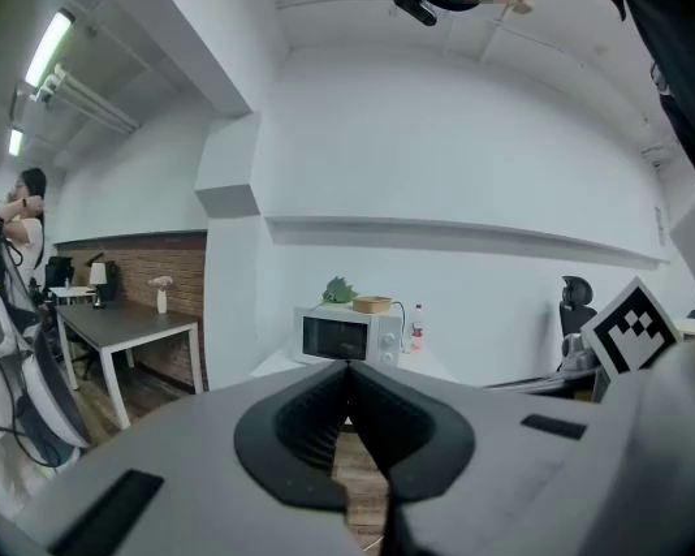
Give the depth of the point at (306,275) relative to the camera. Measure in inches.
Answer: 48in
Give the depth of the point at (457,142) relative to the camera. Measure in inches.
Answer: 39in
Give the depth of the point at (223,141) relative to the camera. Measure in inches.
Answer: 36in
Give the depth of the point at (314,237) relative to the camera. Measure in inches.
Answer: 48in
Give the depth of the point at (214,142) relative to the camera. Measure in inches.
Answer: 36in
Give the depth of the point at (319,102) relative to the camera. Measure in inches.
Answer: 41in
